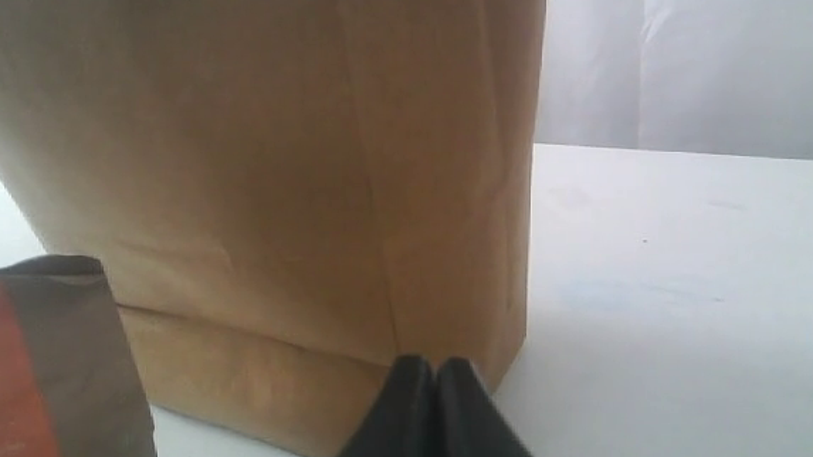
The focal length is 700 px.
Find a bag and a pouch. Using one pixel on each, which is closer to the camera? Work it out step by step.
Bag: pixel (263, 127), depth ≈ 26.5 cm
Pouch: pixel (48, 453), depth ≈ 23.2 cm
Depths: 23.2 < 26.5
Answer: pouch
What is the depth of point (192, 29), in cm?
25.2
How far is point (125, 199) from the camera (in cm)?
32.5
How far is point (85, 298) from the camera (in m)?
0.23
